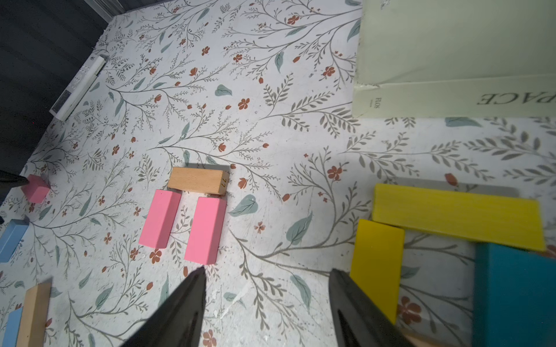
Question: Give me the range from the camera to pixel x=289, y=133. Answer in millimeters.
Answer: 215 millimeters

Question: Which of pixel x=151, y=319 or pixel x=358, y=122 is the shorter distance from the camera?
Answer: pixel x=151, y=319

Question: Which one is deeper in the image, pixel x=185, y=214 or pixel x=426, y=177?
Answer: pixel x=185, y=214

